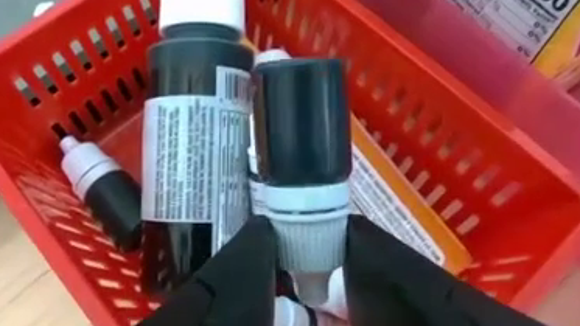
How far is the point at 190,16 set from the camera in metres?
0.147

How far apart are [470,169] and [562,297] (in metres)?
0.065

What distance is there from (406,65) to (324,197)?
6.8cm

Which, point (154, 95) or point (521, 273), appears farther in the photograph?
point (154, 95)

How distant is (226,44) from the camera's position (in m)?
0.148

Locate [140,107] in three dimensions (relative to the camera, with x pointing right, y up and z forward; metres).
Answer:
(-0.059, 0.022, 0.194)

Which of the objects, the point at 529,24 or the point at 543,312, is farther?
the point at 543,312

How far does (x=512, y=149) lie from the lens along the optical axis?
137 millimetres

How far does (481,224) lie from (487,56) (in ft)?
0.172

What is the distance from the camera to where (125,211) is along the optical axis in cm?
16.1

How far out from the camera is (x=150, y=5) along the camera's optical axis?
169mm

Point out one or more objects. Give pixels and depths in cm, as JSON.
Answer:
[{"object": "red basket", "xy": [69, 93], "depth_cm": 16.7}, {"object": "black-capped bottle", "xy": [300, 156], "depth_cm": 9.5}]

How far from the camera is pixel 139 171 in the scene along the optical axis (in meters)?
0.186

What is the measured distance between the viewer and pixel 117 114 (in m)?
0.189

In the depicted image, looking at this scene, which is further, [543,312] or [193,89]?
[543,312]

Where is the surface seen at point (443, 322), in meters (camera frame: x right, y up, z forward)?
(0.019, -0.020, 0.064)

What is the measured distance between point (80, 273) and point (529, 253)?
0.112 m

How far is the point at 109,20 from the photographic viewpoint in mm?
163
